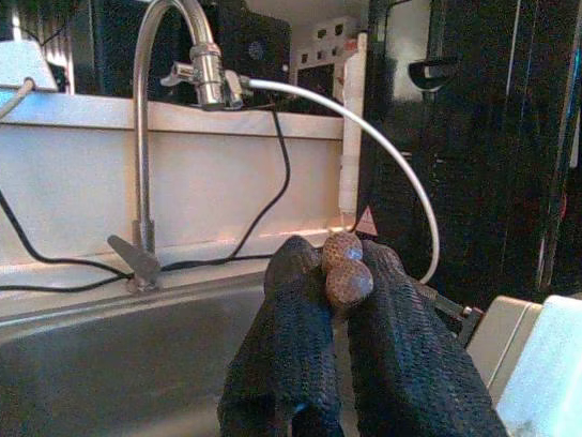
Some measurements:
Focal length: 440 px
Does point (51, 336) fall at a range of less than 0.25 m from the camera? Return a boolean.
False
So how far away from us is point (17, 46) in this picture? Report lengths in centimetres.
~43.2 cm.
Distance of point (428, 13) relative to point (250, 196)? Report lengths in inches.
~13.7 in.
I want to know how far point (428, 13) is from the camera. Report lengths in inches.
~20.7 in.
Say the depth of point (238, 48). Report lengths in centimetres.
~66.0 cm.
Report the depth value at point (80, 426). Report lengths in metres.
~0.465 m.
